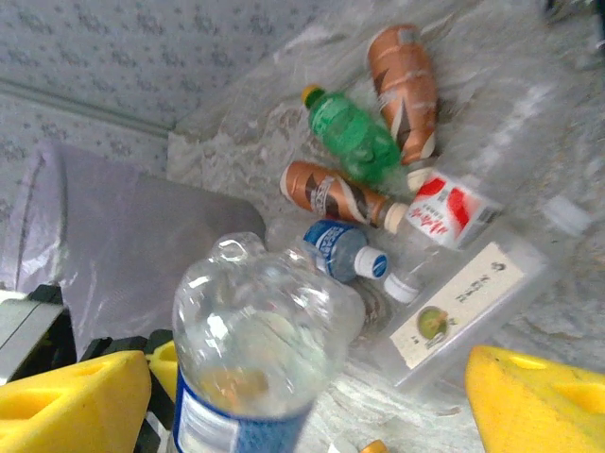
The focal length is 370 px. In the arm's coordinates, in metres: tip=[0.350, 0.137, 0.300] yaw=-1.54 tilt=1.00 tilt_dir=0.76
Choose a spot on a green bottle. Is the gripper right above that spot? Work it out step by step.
Green bottle: at (366, 150)
Going straight down, the gripper lands at: (571, 325)
Error right in the picture ≈ -0.138 m
Error up in the picture ≈ 0.176 m
Picture right, in the arm's axes = (cos(yaw), sin(yaw)) = (cos(-1.54), sin(-1.54)) = (0.031, -1.000)
Picture up, in the arm's axes = (-sin(yaw), cos(yaw)) = (1.000, 0.031)
Move = error right * picture right + error up * picture up = -0.138 * (0.031, -1.000) + 0.176 * (1.000, 0.031) = (0.172, 0.143) m
Goal = tip + move = (0.350, 0.137) + (0.172, 0.143) = (0.522, 0.280) m
Length of the move = sqrt(0.172^2 + 0.143^2) = 0.224 m
Lined up (within 0.02 m)? 0.224 >= 0.02, so no
